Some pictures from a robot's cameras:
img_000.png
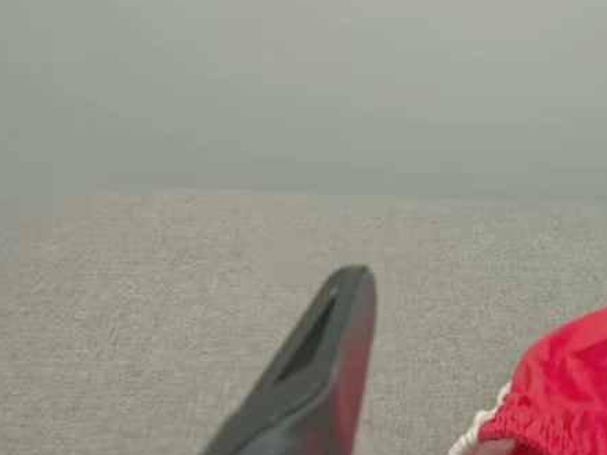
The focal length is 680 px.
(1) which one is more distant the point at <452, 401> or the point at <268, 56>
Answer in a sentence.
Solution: The point at <268, 56> sits farther back.
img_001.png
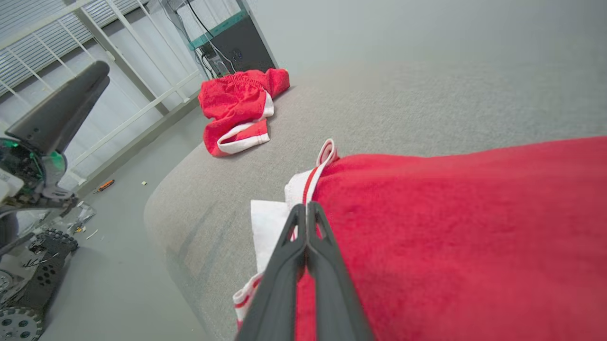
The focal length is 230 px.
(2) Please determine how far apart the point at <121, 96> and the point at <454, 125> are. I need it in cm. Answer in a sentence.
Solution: It comes to 235.7 cm.
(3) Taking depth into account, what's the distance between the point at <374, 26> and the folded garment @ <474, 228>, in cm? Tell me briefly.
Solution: Close to 70.1 cm.
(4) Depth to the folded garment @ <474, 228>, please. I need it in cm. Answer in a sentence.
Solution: It's roughly 12.6 cm from the lens.
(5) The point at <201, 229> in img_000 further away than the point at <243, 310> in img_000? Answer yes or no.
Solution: yes
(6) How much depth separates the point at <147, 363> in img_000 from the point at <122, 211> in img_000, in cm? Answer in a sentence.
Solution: The point at <122, 211> in img_000 is farther by 14.1 cm.
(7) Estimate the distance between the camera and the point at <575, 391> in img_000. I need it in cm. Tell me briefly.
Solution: Looks like 23.5 cm.
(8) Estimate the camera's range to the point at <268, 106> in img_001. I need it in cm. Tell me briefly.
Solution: 40.1 cm.
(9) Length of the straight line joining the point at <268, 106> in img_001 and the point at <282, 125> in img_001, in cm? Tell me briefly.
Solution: Close to 5.9 cm.
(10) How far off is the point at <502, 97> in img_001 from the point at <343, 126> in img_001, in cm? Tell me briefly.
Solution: approx 15.8 cm
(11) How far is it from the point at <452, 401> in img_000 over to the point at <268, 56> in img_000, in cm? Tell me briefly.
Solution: Roughly 49.7 cm.
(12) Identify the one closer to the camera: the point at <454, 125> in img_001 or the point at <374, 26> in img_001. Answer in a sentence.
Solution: The closer one is the point at <454, 125> in img_001.
